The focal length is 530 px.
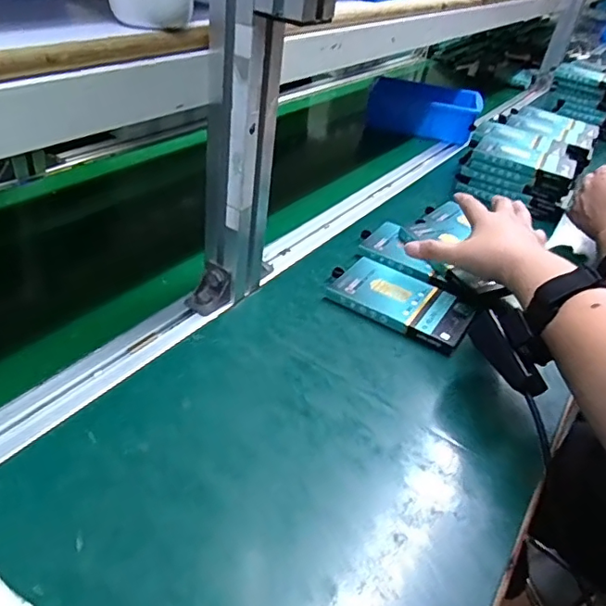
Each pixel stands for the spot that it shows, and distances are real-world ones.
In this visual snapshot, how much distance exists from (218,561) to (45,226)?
59.0cm

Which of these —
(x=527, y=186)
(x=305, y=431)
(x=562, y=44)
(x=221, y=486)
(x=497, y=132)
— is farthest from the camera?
(x=562, y=44)

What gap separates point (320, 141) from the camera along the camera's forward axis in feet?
4.274

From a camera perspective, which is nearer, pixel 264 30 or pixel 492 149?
pixel 264 30

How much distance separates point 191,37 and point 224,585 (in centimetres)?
36.3

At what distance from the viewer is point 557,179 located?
71.5 cm

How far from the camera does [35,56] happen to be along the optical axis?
0.973ft

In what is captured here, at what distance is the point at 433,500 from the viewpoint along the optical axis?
0.363m

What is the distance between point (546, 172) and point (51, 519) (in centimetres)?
69.7

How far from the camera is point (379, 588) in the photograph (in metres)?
0.312

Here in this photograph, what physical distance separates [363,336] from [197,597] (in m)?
0.270

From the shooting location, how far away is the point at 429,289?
0.542m

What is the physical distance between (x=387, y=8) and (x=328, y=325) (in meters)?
0.369

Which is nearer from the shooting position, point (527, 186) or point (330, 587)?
point (330, 587)

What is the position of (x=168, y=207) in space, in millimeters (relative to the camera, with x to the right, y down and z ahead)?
(-238, -169, 929)

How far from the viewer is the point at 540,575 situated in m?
1.077

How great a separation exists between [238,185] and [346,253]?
19.8 cm

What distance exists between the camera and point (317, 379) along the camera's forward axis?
447 millimetres

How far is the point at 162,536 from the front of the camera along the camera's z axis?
32.1 centimetres

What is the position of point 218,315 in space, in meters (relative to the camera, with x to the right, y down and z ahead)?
(-0.080, 0.012, 0.496)

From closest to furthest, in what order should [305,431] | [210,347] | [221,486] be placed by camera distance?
1. [221,486]
2. [305,431]
3. [210,347]

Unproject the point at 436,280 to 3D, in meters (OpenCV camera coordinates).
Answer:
(0.144, -0.024, 0.567)

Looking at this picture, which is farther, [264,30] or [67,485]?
[264,30]
